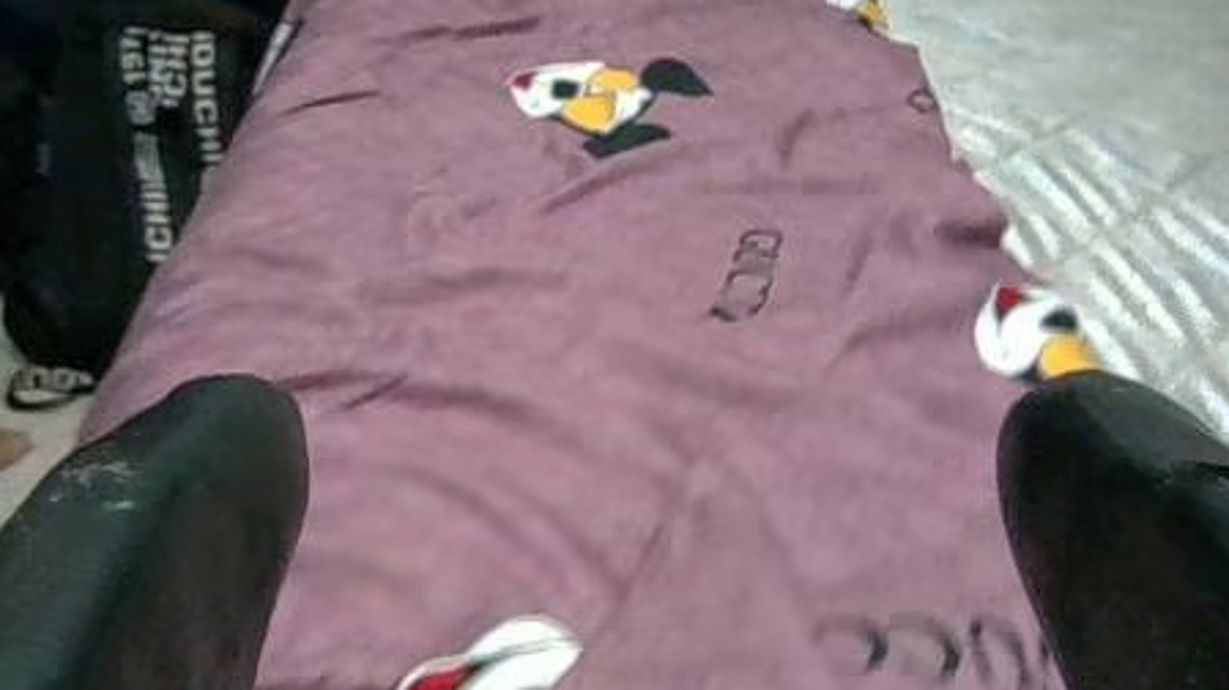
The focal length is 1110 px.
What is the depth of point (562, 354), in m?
0.481
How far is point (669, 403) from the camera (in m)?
0.461
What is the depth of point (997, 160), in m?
0.737
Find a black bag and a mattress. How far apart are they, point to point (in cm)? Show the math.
Black bag: at (154, 80), depth: about 101.0 cm
Mattress: at (1205, 121), depth: about 82.6 cm
Offset in the image plane: about 86.1 cm
Depth offset = 101.0 - 82.6 = 18.4 cm
Distance = sqrt(offset in the image plane^2 + depth offset^2) = sqrt(86.1^2 + 18.4^2) = 88.0 cm
